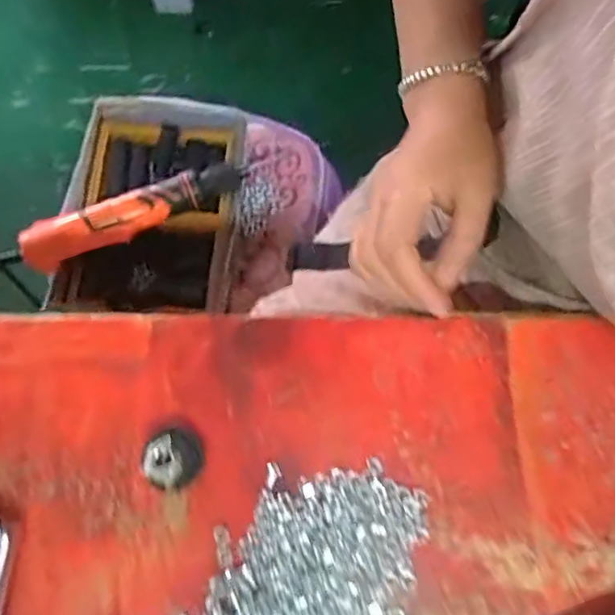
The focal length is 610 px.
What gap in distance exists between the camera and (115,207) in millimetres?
609

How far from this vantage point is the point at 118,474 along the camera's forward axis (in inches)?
13.08

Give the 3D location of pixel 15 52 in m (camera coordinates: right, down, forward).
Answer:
(-0.646, -0.568, 1.335)

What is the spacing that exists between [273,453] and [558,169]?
0.202m

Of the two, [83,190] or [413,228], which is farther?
[83,190]

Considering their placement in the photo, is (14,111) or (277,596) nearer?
(277,596)

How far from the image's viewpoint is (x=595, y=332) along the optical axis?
1.152 feet

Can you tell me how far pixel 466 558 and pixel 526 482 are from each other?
5.1 centimetres

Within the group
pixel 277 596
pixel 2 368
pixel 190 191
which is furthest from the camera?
pixel 190 191

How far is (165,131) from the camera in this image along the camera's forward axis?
0.668m

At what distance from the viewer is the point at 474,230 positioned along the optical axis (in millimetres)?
331

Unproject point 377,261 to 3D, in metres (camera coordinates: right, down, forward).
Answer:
(0.037, -0.025, 0.326)

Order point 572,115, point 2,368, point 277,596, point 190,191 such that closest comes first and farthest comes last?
1. point 572,115
2. point 277,596
3. point 2,368
4. point 190,191

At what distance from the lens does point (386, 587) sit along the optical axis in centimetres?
31.5

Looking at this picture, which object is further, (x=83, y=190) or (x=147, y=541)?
(x=83, y=190)

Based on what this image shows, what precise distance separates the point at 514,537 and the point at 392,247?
0.535 feet

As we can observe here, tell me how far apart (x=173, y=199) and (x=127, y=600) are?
0.402m

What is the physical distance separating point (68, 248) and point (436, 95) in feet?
1.355

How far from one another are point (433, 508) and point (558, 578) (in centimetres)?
7.1

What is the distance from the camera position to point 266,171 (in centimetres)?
71.5

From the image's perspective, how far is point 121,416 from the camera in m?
0.339

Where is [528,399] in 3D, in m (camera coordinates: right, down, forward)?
(0.122, 0.051, 0.341)

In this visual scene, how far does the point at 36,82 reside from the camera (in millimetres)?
1317
